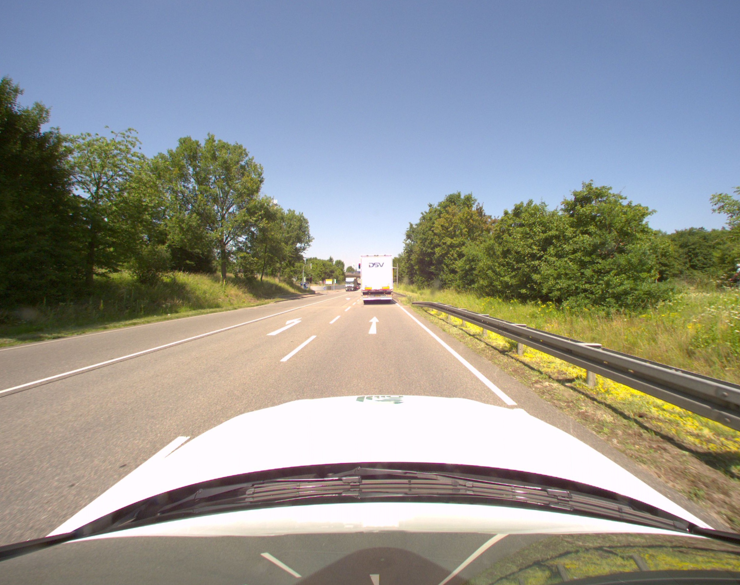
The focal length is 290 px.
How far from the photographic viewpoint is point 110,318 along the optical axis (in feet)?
45.1

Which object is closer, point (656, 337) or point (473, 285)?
point (656, 337)

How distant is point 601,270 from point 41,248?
21.0 m

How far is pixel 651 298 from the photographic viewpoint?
30.3ft

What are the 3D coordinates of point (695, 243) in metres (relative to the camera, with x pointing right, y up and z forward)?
(61.03, 9.08, 52.61)

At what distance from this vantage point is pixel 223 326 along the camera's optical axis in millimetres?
11415

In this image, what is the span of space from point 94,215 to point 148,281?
7363 millimetres

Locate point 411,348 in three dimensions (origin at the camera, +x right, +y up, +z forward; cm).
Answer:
(99, -130, 684)

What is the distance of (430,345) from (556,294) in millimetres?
5822

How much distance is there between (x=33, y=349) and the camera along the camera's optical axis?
753cm

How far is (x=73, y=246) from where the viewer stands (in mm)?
13664

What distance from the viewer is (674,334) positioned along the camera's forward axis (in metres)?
5.73

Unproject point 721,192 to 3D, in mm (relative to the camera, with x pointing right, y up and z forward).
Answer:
(15170, 4256, 12060)

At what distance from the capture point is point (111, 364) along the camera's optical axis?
19.5 ft

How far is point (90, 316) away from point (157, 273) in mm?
7580

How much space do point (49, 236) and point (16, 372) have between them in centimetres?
1130

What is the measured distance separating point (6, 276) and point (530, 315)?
18.8m

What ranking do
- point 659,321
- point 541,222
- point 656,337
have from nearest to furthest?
point 656,337 → point 659,321 → point 541,222

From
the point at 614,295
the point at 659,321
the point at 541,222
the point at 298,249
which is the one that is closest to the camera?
the point at 659,321

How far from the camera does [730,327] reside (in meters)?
4.70

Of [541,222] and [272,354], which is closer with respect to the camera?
[272,354]

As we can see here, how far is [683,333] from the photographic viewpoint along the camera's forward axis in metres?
5.87

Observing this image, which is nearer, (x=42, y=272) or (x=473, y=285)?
(x=42, y=272)
